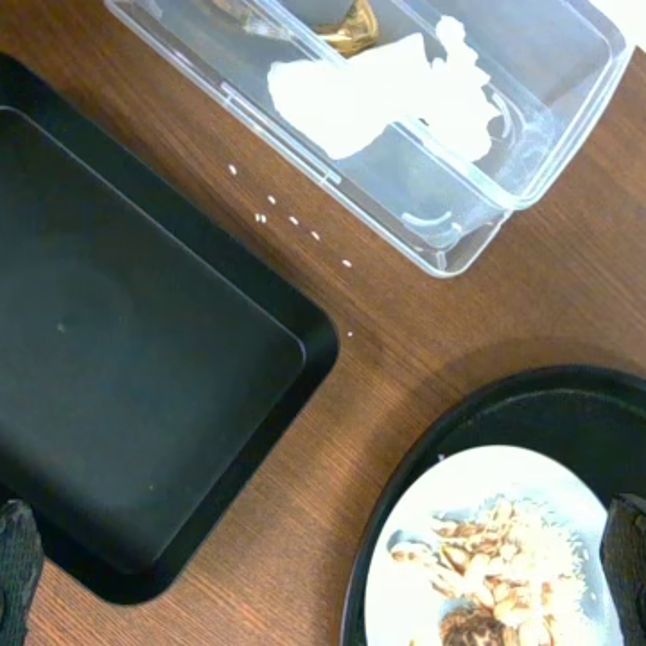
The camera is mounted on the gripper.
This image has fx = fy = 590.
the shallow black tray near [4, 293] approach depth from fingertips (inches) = 9
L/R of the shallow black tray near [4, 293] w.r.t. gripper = left
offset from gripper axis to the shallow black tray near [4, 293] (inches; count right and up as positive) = (-7, -2)
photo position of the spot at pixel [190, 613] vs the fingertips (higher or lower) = lower
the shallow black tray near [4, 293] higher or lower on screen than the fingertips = higher
